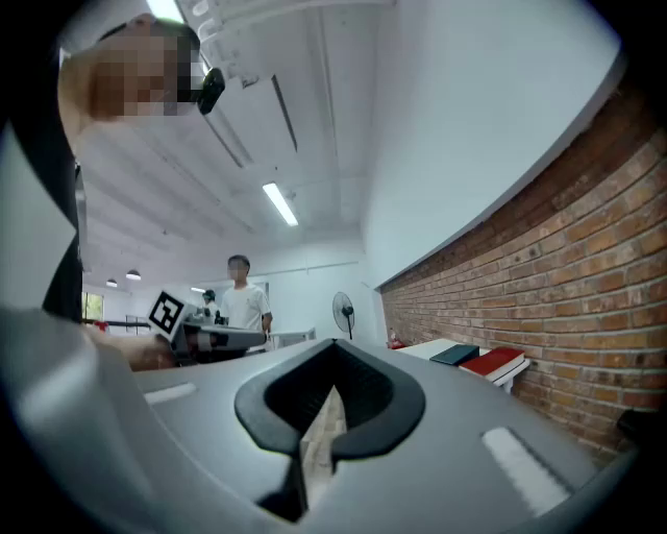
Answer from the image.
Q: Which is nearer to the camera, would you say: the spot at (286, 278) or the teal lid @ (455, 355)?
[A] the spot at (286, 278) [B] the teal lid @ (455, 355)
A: B
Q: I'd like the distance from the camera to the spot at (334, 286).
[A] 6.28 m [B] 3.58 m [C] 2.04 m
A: B
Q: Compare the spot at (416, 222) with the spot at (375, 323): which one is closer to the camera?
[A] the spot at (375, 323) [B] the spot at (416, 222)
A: B
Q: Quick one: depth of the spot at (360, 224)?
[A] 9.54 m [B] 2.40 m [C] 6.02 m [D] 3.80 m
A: D
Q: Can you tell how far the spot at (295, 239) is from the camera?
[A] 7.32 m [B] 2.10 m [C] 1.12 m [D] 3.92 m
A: D
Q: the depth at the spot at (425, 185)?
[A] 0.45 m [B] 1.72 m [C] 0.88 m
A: C
